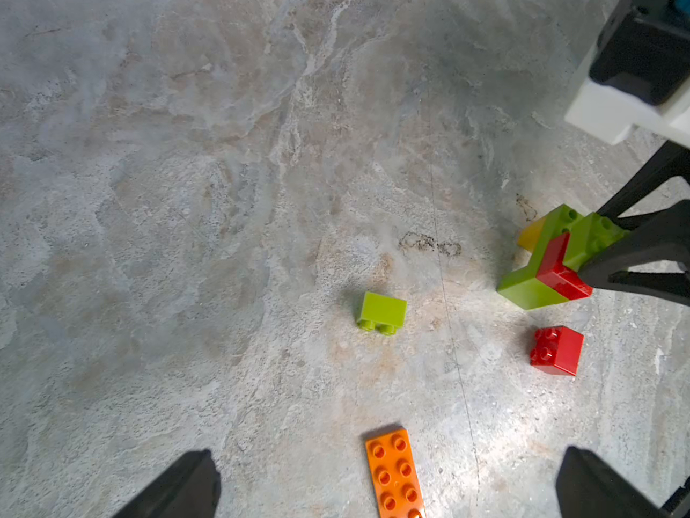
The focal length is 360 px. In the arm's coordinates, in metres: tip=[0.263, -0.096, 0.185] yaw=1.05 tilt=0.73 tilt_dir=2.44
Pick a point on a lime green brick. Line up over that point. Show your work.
Lime green brick: pixel (382, 313)
Where the gripper would land: (345, 398)
Error right in the image ~ 0.023 m
Error up in the image ~ 0.056 m
Image right, in the arm's axes = (cos(yaw), sin(yaw)) = (cos(1.05), sin(1.05)) = (0.498, 0.867)
Image up, in the arm's axes = (-sin(yaw), cos(yaw)) = (-0.867, 0.498)
Move = error right * image right + error up * image up = 0.023 * (0.498, 0.867) + 0.056 * (-0.867, 0.498) = (-0.037, 0.048) m
Goal = tip + move = (0.263, -0.096) + (-0.037, 0.048) = (0.226, -0.048) m
Distance to move = sqrt((-0.037)**2 + 0.048**2) = 0.061 m
Already lined up (within 0.02 m)? 0.061 >= 0.02, so no
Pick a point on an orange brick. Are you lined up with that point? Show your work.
Orange brick: pixel (389, 453)
Where the gripper would land: (345, 398)
Error right in the image ~ 0.033 m
Error up in the image ~ -0.035 m
Image right, in the arm's axes = (cos(yaw), sin(yaw)) = (cos(1.05), sin(1.05)) = (0.498, 0.867)
Image up, in the arm's axes = (-sin(yaw), cos(yaw)) = (-0.867, 0.498)
Move = error right * image right + error up * image up = 0.033 * (0.498, 0.867) + (-0.035) * (-0.867, 0.498) = (0.047, 0.011) m
Goal = tip + move = (0.263, -0.096) + (0.047, 0.011) = (0.310, -0.085) m
Distance to move = sqrt(0.047**2 + 0.011**2) = 0.048 m
Lined up (within 0.02 m)? 0.048 >= 0.02, so no
